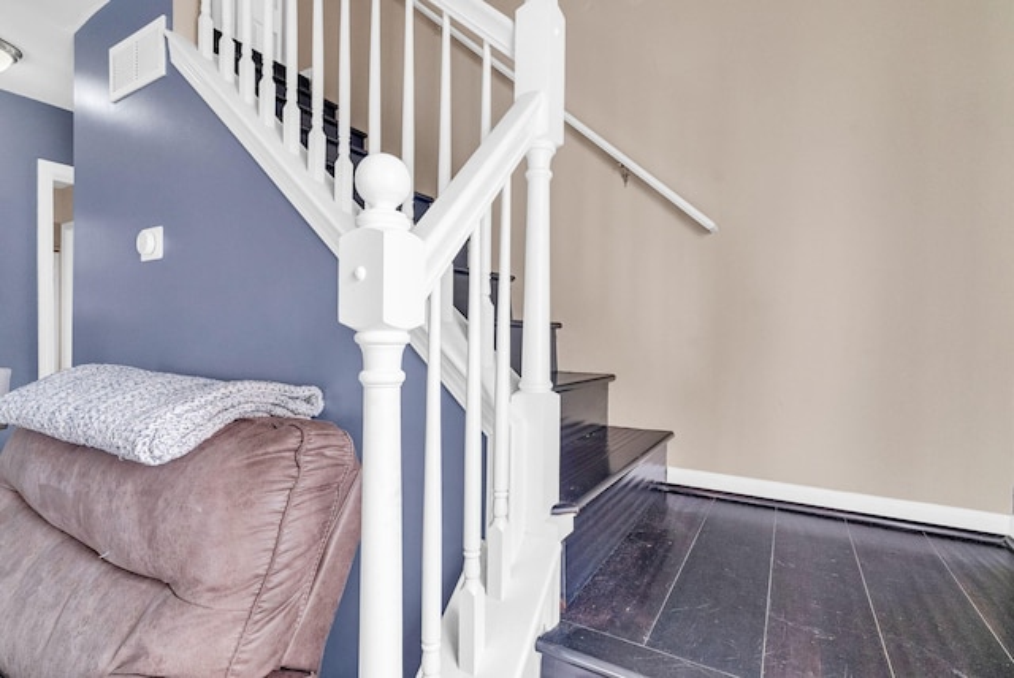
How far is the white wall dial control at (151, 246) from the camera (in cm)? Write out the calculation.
Edges: (149, 227), (149, 261)
Real span ≈ 10.5 cm
Span in the image = 261 − 227 = 34 px
Focal length ≈ 510 px
Distance from the camera = focal length × real span / span in the image = 510 × 10.5 / 34 = 157.5 cm
